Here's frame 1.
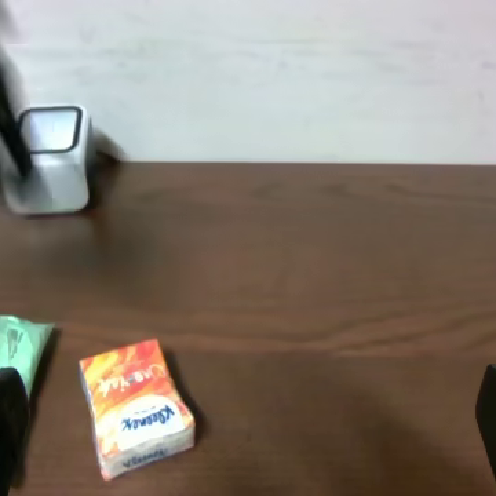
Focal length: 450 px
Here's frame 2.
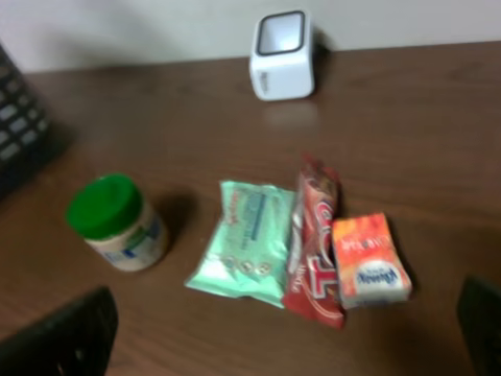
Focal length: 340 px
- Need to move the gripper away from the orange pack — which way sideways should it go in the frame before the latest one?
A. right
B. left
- A.
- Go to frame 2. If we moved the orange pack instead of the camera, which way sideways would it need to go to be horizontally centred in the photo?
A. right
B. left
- B.
